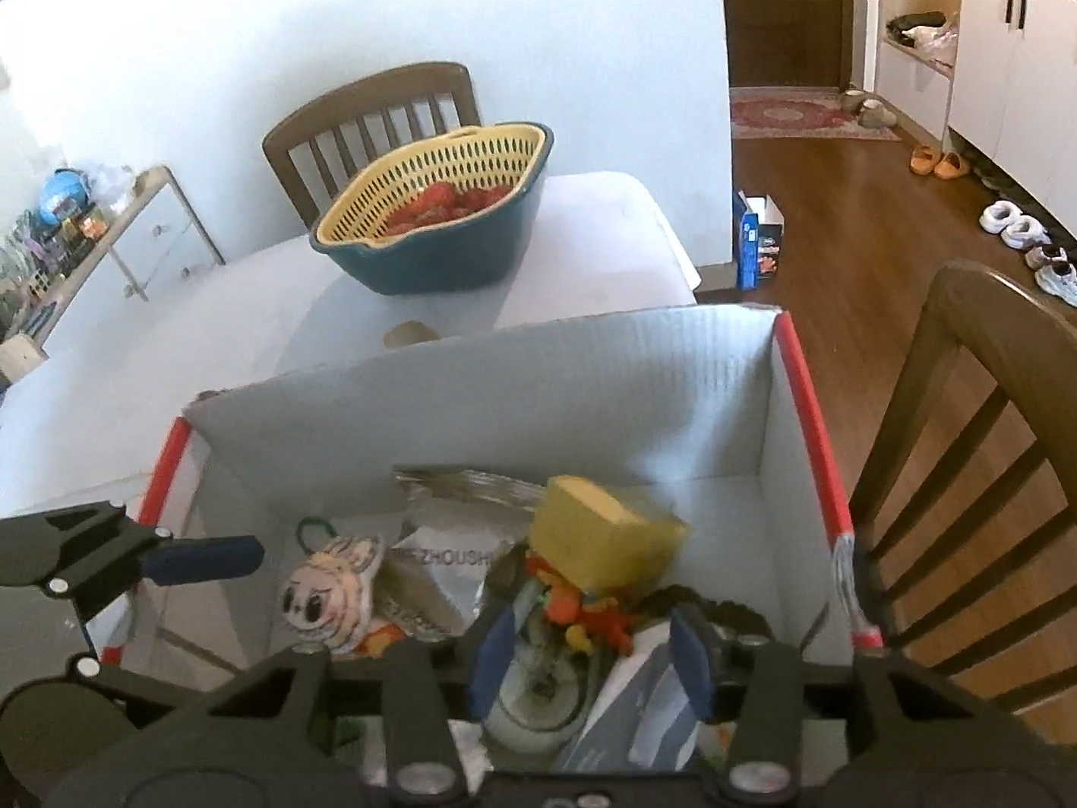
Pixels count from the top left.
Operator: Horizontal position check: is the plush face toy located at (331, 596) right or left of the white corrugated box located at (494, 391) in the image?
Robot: left
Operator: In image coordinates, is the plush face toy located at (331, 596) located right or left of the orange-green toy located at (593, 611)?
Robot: left
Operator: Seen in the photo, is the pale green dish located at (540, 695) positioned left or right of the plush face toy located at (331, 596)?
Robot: right
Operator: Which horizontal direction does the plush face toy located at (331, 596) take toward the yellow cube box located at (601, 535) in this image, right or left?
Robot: right
